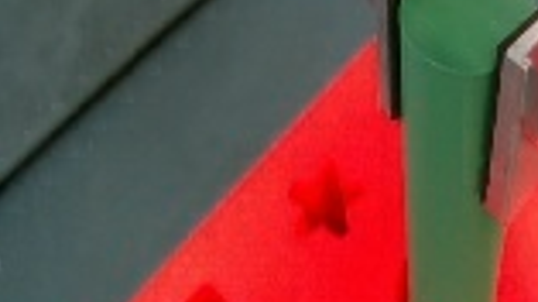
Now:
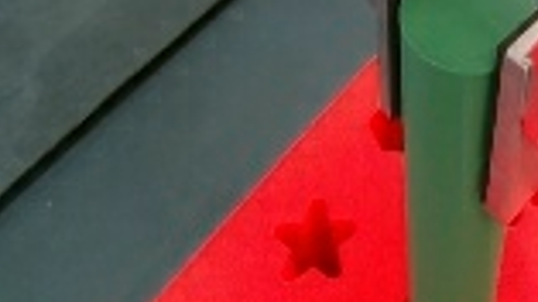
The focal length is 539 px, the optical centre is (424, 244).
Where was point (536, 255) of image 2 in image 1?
[526, 229]
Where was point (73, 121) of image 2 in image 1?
[110, 69]
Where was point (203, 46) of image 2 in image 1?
[230, 0]
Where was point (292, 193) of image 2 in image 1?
[307, 156]
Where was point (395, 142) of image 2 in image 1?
hidden
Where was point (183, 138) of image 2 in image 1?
[210, 91]
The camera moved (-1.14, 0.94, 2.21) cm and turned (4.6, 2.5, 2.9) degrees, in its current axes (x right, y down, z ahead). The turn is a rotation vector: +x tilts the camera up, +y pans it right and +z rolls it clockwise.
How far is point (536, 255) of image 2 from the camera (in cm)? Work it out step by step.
Same point in image 1: (526, 229)
Lens distortion: small
Corrected for the turn = (526, 229) rotated by (-4.6, -2.5, -2.9) degrees = (502, 268)
Disparity in x = 502 - 536 = -34 px
Pixels from centre = 502 - 424 = 78 px
Depth = (focal length * move right - pixels from centre * move ahead) / disparity = (539 * (-1.14) - 78 * 2.21) / (-34) = (-614.46 - 172.38) / (-34) = -786.84 / (-34) = 23.1 cm
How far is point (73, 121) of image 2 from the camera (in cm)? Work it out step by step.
Same point in image 1: (110, 69)
Lens distortion: small, but non-square pixels can throw off triangulation
Depth: about 34.7 cm
